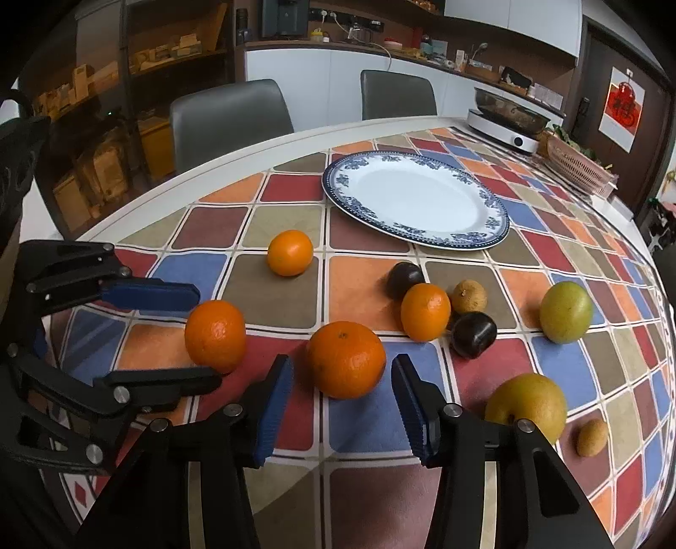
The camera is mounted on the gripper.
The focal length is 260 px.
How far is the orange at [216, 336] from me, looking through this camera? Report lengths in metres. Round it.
~0.12 metres.
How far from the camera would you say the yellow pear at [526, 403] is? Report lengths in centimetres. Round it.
~9 centimetres.
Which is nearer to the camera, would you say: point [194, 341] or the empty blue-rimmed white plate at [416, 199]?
Point [194, 341].
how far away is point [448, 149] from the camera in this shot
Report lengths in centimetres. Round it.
~43 centimetres.
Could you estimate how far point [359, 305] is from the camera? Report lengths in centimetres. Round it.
~18 centimetres.
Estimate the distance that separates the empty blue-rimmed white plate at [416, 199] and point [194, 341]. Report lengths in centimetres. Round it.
~26 centimetres.
